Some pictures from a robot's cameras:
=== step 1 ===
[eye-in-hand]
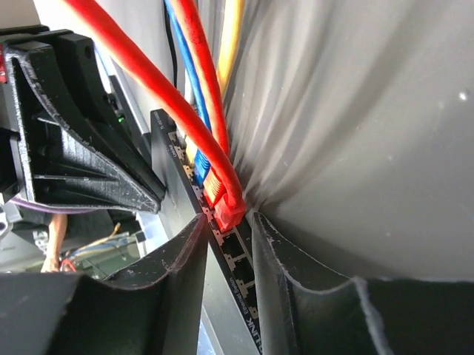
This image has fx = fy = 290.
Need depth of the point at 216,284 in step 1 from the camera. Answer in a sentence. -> The point at 216,284 in step 1 has a depth from the camera of 17.1 cm.
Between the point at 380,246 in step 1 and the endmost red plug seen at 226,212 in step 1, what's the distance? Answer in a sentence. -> The actual distance between the point at 380,246 in step 1 and the endmost red plug seen at 226,212 in step 1 is close to 7.3 cm.
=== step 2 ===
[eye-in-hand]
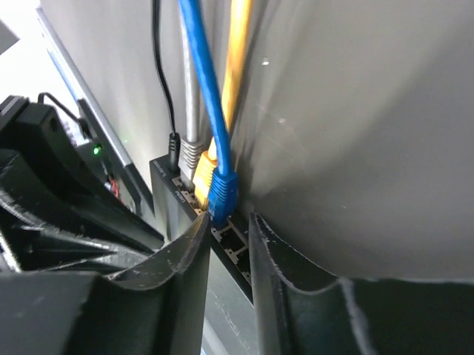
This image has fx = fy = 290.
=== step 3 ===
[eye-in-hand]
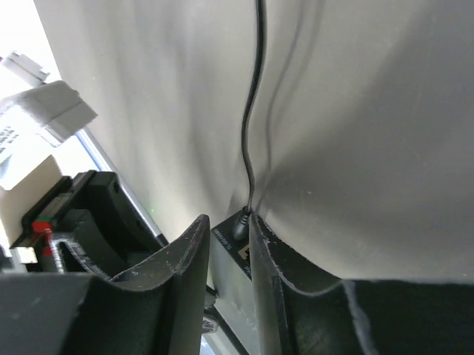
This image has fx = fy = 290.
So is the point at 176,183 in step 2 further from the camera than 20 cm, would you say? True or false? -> false
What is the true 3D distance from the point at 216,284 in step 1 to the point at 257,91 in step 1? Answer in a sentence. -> The real-world distance between the point at 216,284 in step 1 and the point at 257,91 in step 1 is approximately 11.3 cm.
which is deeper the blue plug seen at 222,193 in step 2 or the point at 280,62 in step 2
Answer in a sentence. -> Looking at the blue plug seen at 222,193 in step 2 and the point at 280,62 in step 2, the one further back is the blue plug seen at 222,193 in step 2.
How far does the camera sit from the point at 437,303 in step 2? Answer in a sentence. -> The point at 437,303 in step 2 is at a depth of 3.3 cm.
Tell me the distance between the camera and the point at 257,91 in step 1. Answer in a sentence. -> The camera depth at the point at 257,91 in step 1 is 11.7 cm.
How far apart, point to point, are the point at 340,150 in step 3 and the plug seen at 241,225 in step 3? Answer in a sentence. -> The real-world distance between the point at 340,150 in step 3 and the plug seen at 241,225 in step 3 is approximately 7.4 cm.
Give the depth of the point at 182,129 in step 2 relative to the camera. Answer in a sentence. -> The camera's distance to the point at 182,129 in step 2 comes out to 17.9 cm.
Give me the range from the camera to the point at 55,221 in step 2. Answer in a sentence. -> The distance between the lens and the point at 55,221 in step 2 is 14.9 cm.
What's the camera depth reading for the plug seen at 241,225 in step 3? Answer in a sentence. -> The camera's distance to the plug seen at 241,225 in step 3 comes out to 15.7 cm.
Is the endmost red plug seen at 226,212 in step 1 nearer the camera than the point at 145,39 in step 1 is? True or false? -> true
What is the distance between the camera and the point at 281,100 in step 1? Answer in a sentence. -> The distance between the lens and the point at 281,100 in step 1 is 10.5 cm.
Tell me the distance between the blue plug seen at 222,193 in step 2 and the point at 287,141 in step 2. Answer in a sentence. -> In the real scene, the blue plug seen at 222,193 in step 2 and the point at 287,141 in step 2 are separated by 4.3 cm, point to point.
